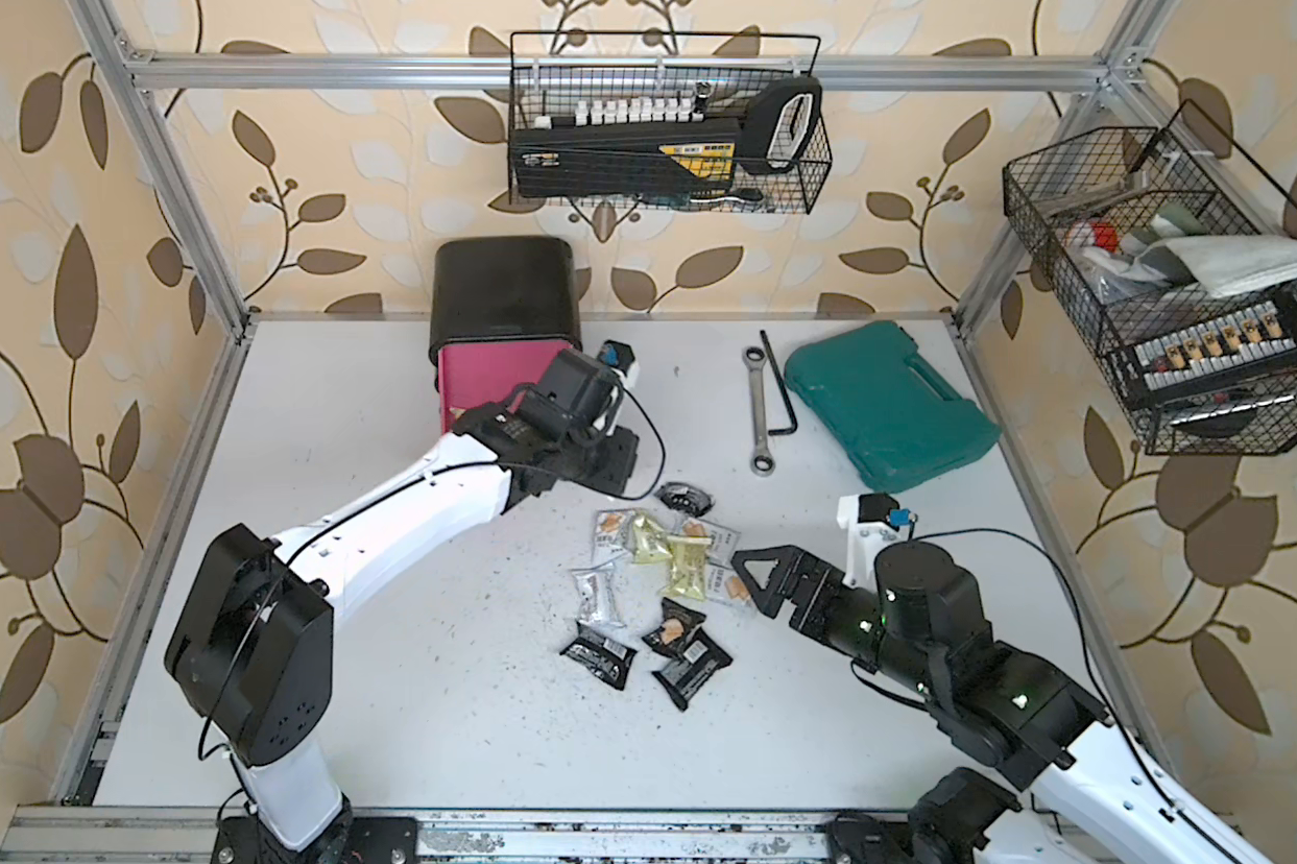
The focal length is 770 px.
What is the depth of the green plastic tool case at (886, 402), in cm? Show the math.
Edges: (829, 335), (943, 469)
Real size ≈ 24.8 cm
Size in the image = √((943 − 829)² + (469 − 335)²) = 176 px
Depth = focal length × real size / size in the image = 770 × 24.8 / 176 = 108.5 cm
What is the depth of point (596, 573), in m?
0.936
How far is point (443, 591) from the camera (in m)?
0.939
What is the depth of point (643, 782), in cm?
80.4
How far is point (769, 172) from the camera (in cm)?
94.0
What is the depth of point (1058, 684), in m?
0.545
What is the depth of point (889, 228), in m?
1.129
